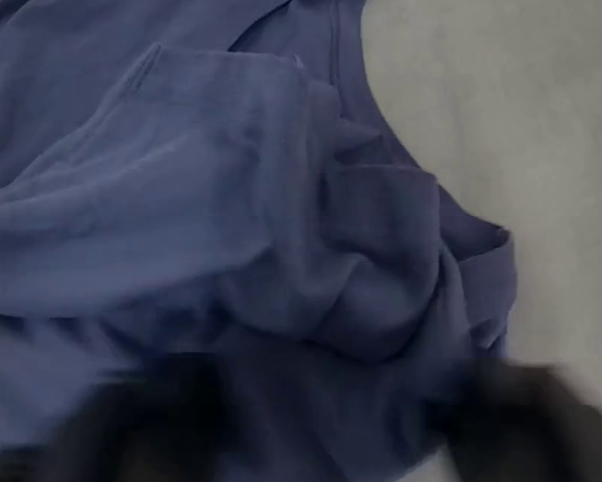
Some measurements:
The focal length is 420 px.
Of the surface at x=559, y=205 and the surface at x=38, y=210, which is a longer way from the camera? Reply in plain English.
Of the surface at x=559, y=205 and the surface at x=38, y=210, the more distant from the viewpoint is the surface at x=38, y=210.
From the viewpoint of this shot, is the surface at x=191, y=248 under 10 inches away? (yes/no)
Yes
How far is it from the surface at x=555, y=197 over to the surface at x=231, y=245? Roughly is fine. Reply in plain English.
The surface at x=555, y=197 and the surface at x=231, y=245 are 5 inches apart.
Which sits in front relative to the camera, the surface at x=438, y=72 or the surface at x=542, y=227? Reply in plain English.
For the surface at x=438, y=72 versus the surface at x=542, y=227, closer to the camera is the surface at x=542, y=227.
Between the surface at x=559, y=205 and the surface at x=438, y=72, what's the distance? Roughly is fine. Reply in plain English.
The segment joining the surface at x=559, y=205 and the surface at x=438, y=72 has a length of 3 inches.
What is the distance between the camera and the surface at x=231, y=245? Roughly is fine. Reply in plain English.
Relative to the camera, the surface at x=231, y=245 sits at a depth of 6 inches.
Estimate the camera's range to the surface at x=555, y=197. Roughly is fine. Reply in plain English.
The distance from the camera to the surface at x=555, y=197 is 5 inches.
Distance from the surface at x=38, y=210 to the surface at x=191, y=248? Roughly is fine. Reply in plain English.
The actual distance between the surface at x=191, y=248 and the surface at x=38, y=210 is close to 3 inches.
